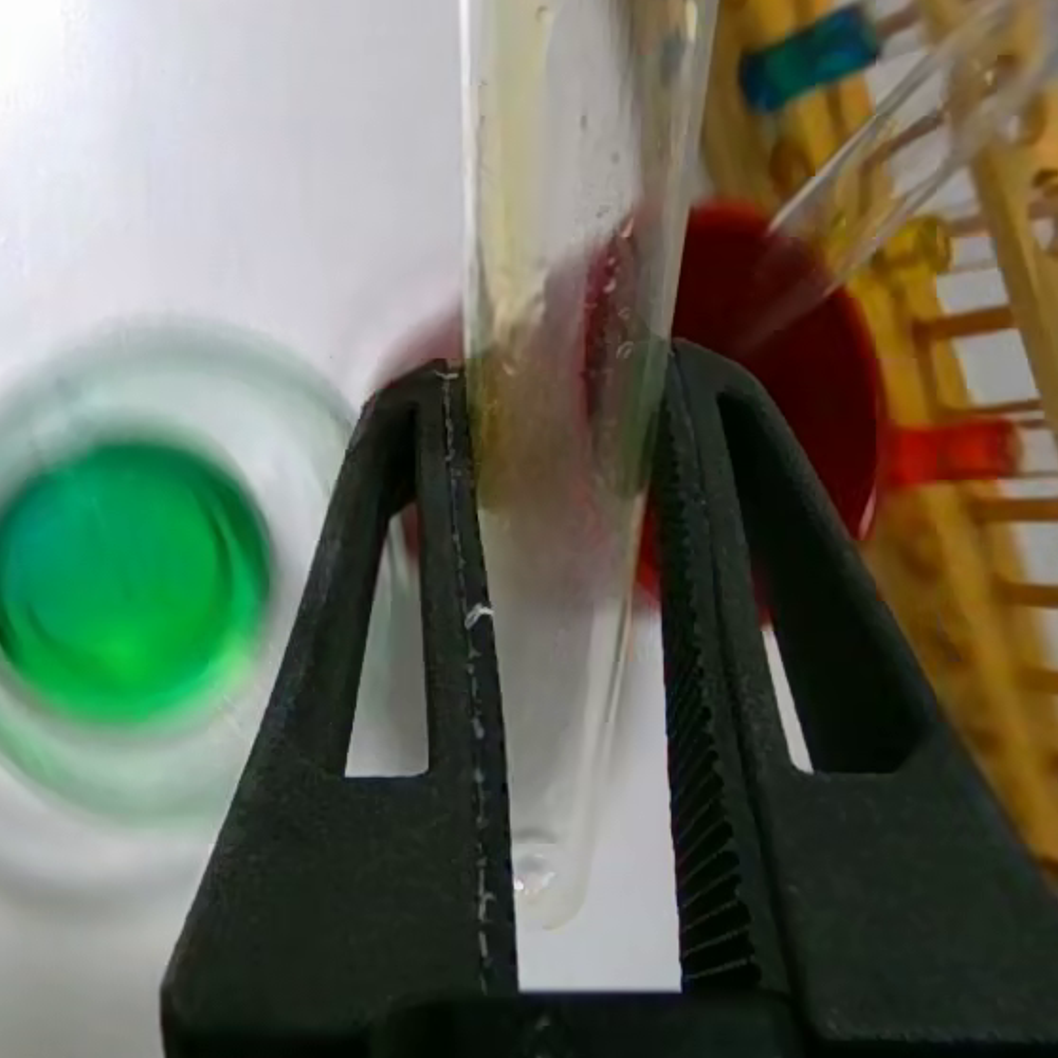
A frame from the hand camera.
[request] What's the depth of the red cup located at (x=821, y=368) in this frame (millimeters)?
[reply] 255 millimeters.
